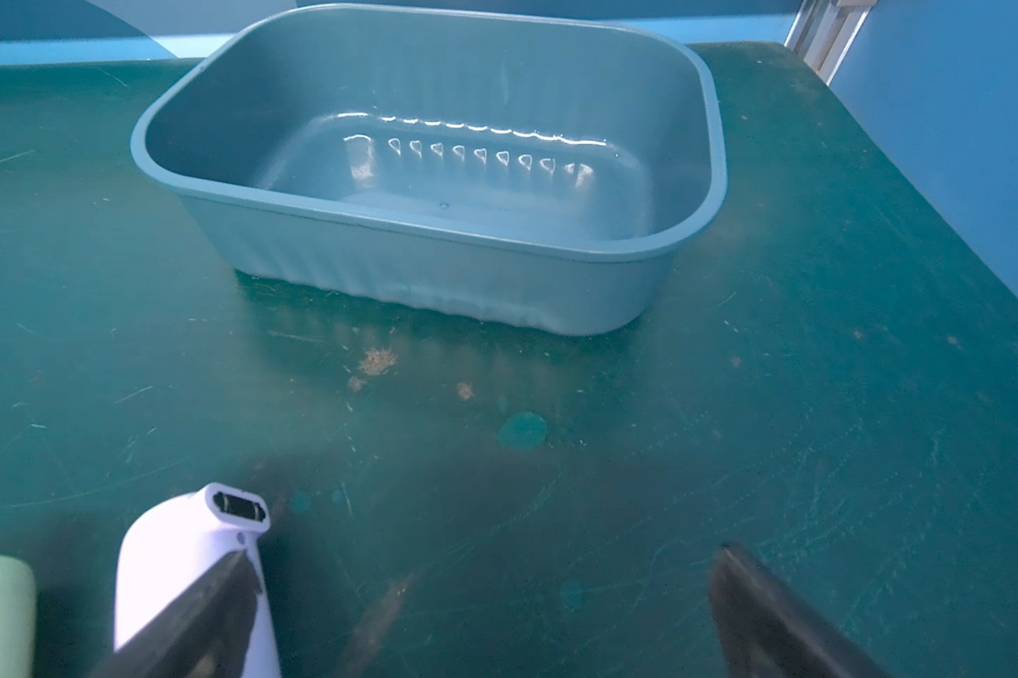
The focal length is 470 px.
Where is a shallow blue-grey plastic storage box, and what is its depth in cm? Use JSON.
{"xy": [475, 164], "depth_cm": 29.4}
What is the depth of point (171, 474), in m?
0.181
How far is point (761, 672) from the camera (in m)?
0.082
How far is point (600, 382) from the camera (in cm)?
20.5
